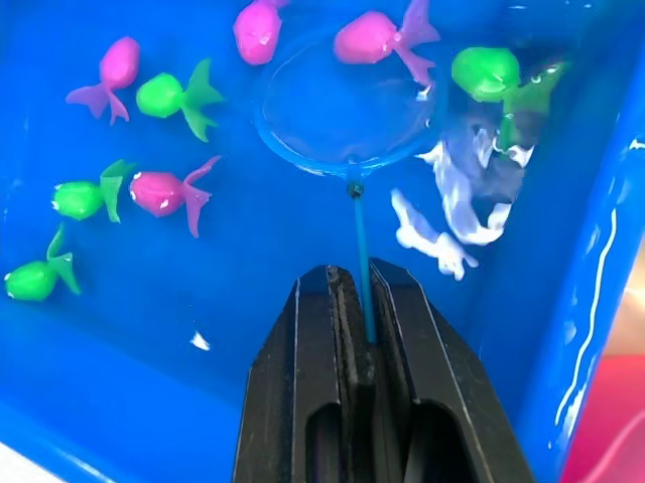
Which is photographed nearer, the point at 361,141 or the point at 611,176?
the point at 611,176

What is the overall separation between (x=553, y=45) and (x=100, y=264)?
202mm

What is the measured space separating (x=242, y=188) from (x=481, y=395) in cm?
12.5

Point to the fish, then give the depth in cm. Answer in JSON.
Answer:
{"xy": [378, 37], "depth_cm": 13.7}

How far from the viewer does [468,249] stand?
136 mm

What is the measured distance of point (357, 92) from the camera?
5.75 inches

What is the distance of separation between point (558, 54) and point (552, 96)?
14 mm

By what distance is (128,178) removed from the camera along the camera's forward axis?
17.8 cm

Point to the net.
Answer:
(344, 111)

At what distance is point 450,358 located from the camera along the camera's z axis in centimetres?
6.2

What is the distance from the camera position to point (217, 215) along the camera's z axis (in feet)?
0.54

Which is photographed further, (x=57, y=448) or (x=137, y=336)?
(x=137, y=336)

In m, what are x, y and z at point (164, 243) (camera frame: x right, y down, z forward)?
(-0.069, 0.002, 0.172)

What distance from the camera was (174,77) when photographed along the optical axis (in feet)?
0.56

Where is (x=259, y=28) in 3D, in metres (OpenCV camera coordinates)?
(-0.024, -0.081, 0.151)

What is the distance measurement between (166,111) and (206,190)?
0.04m

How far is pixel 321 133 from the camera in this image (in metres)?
0.14

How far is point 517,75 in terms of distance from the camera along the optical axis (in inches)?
5.14
